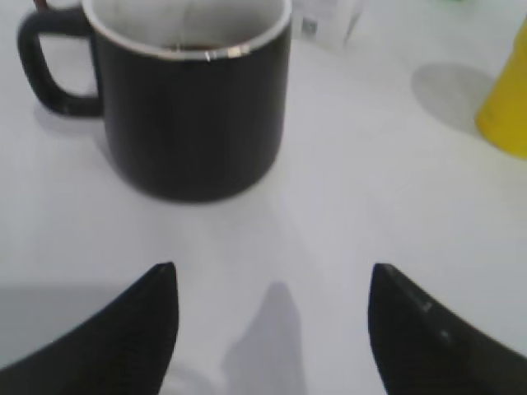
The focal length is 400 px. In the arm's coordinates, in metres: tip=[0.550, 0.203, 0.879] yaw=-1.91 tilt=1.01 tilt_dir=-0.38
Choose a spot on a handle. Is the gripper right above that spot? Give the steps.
Handle: pixel (68, 22)
Spot straight below the gripper: (259, 340)
Offset right in the image ≈ -0.082 m
Offset up in the image ≈ 0.101 m
Image right, in the arm's axes = (cos(yaw), sin(yaw)) = (cos(-1.91), sin(-1.91)) = (-0.333, -0.943)
Image up, in the arm's axes = (-sin(yaw), cos(yaw)) = (0.943, -0.333)
Move = offset right × image right + offset up × image up = -0.082 × (-0.333, -0.943) + 0.101 × (0.943, -0.333) = (0.123, 0.044) m
New position = tip + move = (0.550, 0.203) + (0.123, 0.044) = (0.673, 0.247) m
Distance to move = √(0.123² + 0.044²) = 0.131 m
Lined up (within 0.02 m)? 0.131 ≥ 0.02, so no
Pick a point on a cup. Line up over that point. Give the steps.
Cup: pixel (191, 72)
Spot straight below the gripper: (259, 340)
Offset right in the image ≈ -0.030 m
Offset up in the image ≈ 0.069 m
Image right, in the arm's axes = (cos(yaw), sin(yaw)) = (cos(-1.91), sin(-1.91)) = (-0.333, -0.943)
Image up, in the arm's axes = (-sin(yaw), cos(yaw)) = (0.943, -0.333)
Move = offset right × image right + offset up × image up = -0.030 × (-0.333, -0.943) + 0.069 × (0.943, -0.333) = (0.075, 0.005) m
New position = tip + move = (0.550, 0.203) + (0.075, 0.005) = (0.625, 0.208) m
Distance to move = √(0.075² + 0.005²) = 0.075 m
Lined up before the move (within 0.02 m)? 0.075 ≥ 0.02, so no
